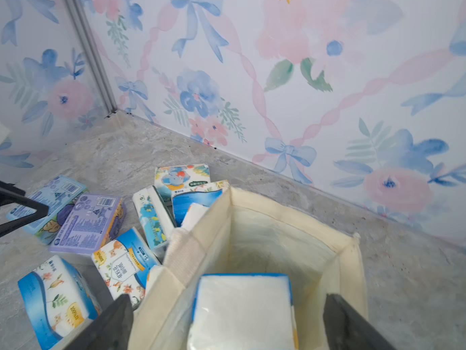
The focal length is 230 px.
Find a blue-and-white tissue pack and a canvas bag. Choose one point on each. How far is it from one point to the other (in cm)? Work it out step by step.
Blue-and-white tissue pack: at (242, 339), depth ≈ 18.6 cm
Canvas bag: at (251, 235), depth ≈ 29.5 cm
Gap in the image plane ≈ 5.6 cm
Depth gap = 29.5 − 18.6 = 10.9 cm
Distance = √(gap in the image plane² + depth gap²) = √(5.6² + 10.9²) = 12.3 cm
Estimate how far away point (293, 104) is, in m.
0.55
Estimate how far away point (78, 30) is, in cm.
69.8
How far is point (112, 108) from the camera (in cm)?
85.9
